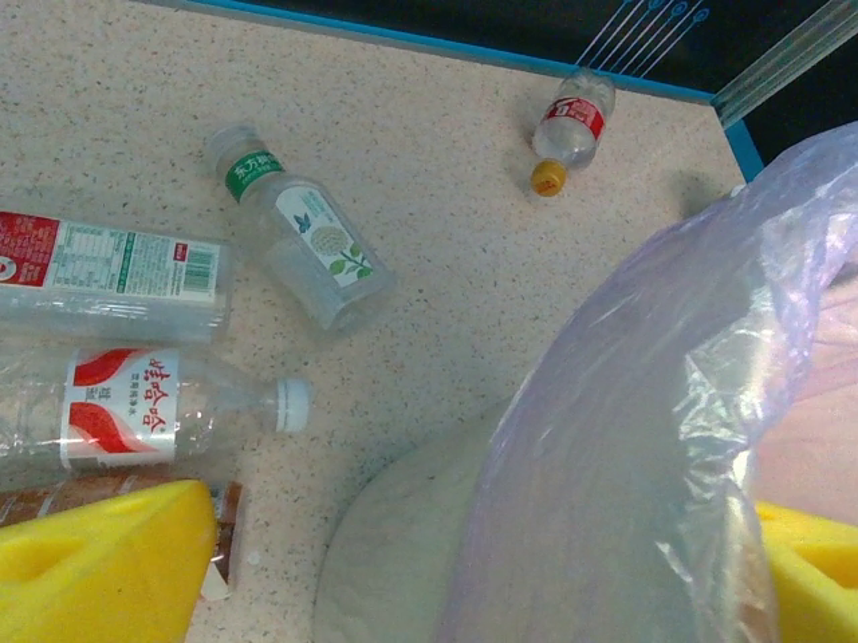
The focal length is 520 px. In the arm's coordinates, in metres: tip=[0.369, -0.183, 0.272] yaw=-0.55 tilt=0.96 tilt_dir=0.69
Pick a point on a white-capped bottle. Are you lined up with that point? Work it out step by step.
White-capped bottle: at (302, 237)
Going straight down, the gripper lands at: (252, 536)
Gap right in the picture ≈ -0.003 m
Gap up in the picture ≈ 0.171 m
Picture right, in the arm's axes = (cos(yaw), sin(yaw)) = (cos(-0.55), sin(-0.55)) = (0.853, -0.523)
Picture up, in the arm's axes = (-sin(yaw), cos(yaw)) = (0.523, 0.853)
Move = gap right * picture right + gap up * picture up = -0.003 * (0.853, -0.523) + 0.171 * (0.523, 0.853) = (0.087, 0.147) m
Target = tip + move = (0.369, -0.183) + (0.087, 0.147) = (0.456, -0.036) m
Distance to move = sqrt(0.087^2 + 0.147^2) = 0.171 m
Lined up (within 0.02 m)? 0.171 >= 0.02, so no
